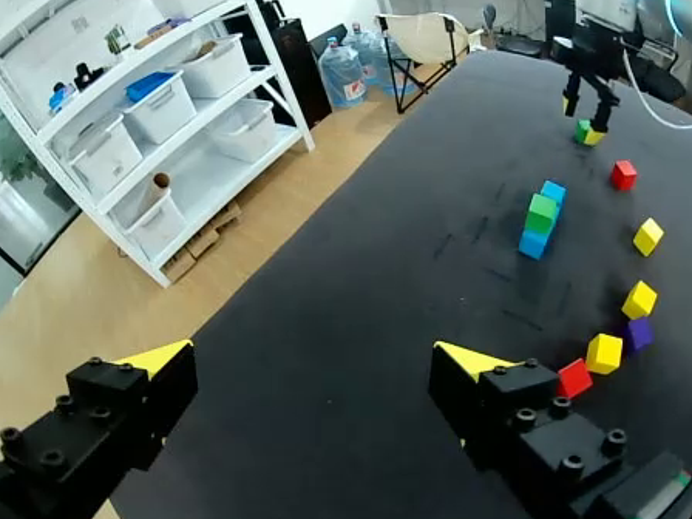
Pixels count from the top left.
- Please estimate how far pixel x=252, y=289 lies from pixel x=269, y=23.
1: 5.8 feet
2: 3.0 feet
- 1
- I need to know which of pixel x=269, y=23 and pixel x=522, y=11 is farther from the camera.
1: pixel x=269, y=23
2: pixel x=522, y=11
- 2
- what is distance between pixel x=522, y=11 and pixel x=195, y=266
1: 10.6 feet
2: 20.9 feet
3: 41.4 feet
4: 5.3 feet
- 1
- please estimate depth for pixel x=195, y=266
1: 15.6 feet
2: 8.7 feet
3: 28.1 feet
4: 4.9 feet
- 4
